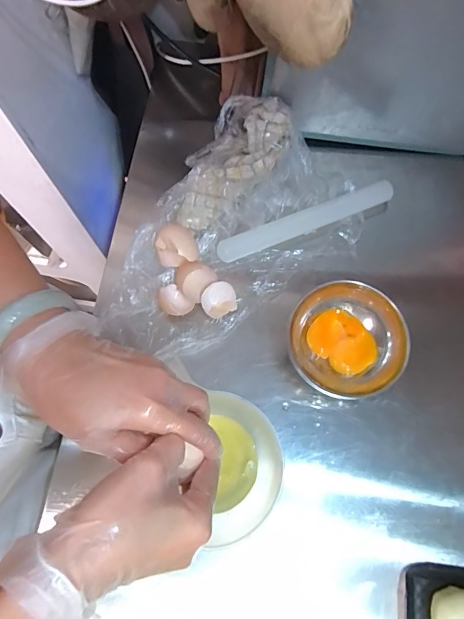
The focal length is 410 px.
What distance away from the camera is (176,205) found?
46.0 cm

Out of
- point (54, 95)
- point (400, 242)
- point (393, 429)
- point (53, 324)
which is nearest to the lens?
point (53, 324)

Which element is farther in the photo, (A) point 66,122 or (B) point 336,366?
(A) point 66,122

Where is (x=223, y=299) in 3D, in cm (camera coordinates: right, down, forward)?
(-0.9, -1.1, 46.1)

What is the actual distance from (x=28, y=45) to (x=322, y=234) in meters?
0.412

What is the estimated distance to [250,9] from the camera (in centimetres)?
32.8

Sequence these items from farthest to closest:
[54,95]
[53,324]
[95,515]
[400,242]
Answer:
[400,242] > [54,95] > [53,324] > [95,515]

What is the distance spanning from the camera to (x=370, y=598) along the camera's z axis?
37.8 centimetres

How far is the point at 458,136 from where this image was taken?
48.4 cm

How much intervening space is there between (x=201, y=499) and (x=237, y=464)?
0.489 ft

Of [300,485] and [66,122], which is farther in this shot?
[66,122]

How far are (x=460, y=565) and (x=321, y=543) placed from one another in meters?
0.130

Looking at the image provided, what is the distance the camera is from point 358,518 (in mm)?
400

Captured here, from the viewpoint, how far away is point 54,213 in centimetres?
65.1

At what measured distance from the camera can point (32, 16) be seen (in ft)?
1.559

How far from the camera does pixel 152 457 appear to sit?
24.5 cm

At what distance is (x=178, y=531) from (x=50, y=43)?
58.2cm

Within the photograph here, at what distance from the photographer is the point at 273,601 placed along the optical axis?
380 millimetres

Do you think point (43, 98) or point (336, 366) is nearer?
point (336, 366)

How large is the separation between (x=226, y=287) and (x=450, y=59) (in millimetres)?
313

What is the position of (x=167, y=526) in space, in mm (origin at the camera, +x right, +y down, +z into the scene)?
(-37, 123, 232)

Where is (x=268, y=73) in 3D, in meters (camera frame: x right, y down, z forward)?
(0.039, -0.255, 0.444)

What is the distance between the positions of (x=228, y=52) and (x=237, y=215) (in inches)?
7.64
